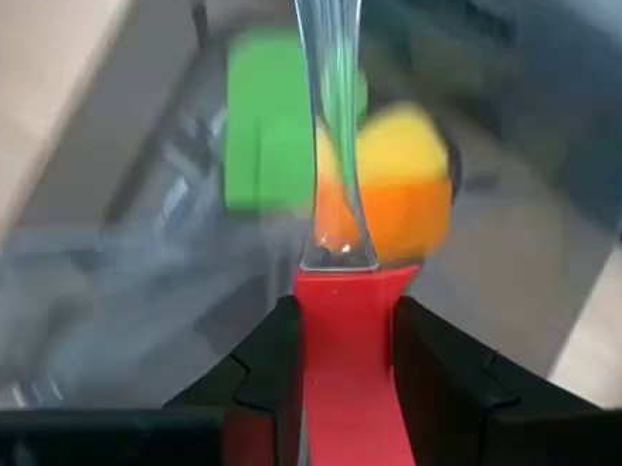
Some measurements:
[INFO] farther item, point column 512, row 210 vs the red-handled utensil near column 343, row 363: point column 512, row 210
[INFO] point column 106, row 231 depth value: 167 millimetres
[INFO] depth of point column 122, row 247: 168 millimetres
[INFO] point column 23, row 262 depth (from camera): 164 millimetres
[INFO] the red-handled utensil near column 343, row 363 → point column 23, row 262 length: 131 millimetres
[INFO] sensor-to-point column 411, row 126 distance: 178 millimetres
